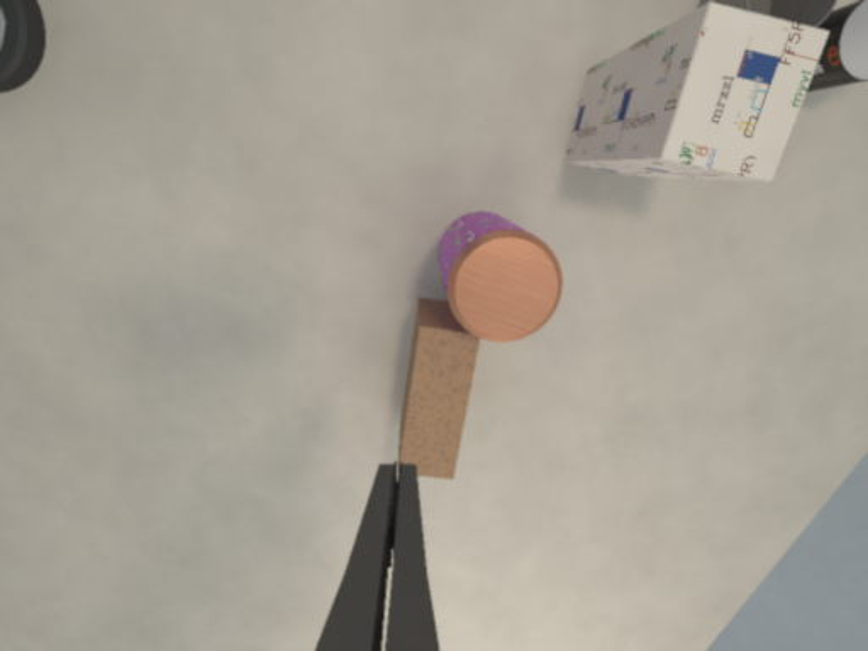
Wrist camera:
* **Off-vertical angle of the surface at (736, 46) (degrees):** 90
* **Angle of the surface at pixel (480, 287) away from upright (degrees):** 90
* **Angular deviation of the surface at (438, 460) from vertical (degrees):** 90
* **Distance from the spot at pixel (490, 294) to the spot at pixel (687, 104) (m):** 0.128
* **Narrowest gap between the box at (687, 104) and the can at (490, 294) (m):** 0.060
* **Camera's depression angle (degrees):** 72
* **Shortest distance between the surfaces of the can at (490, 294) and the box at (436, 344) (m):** 0.010
